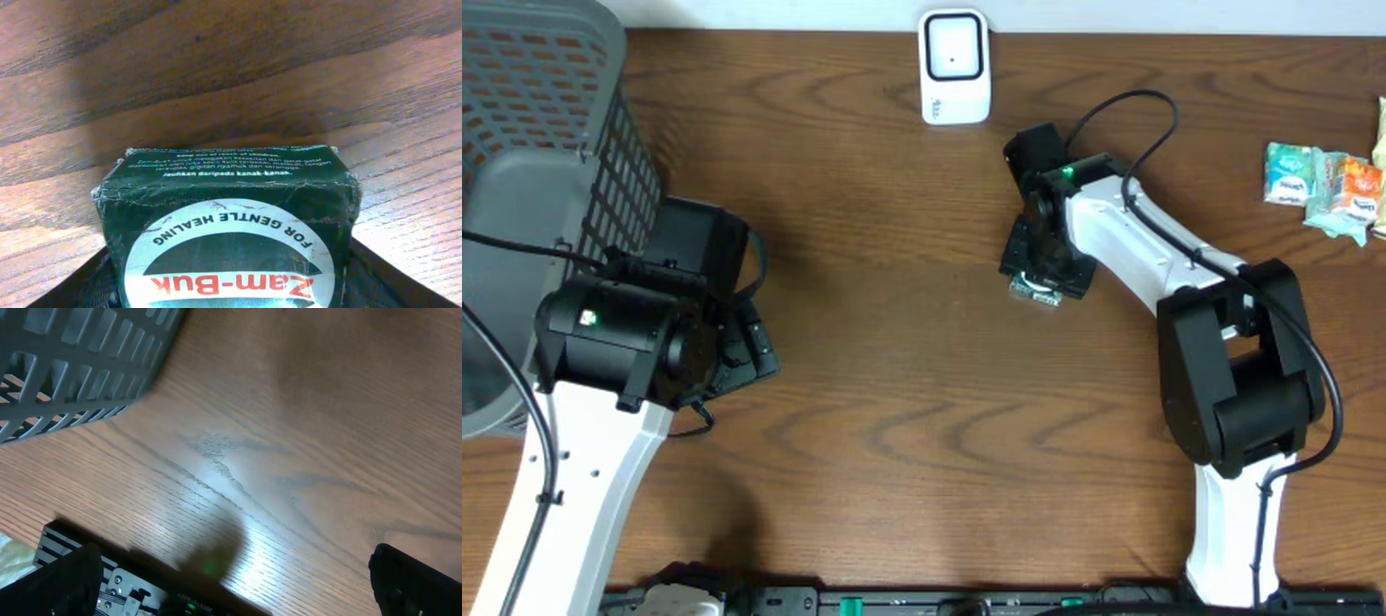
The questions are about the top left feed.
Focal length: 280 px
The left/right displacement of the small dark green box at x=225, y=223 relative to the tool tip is 0.1 centimeters to the right.
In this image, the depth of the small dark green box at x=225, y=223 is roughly 6.3 centimeters.
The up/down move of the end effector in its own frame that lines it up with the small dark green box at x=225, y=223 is 3.0 centimeters up.
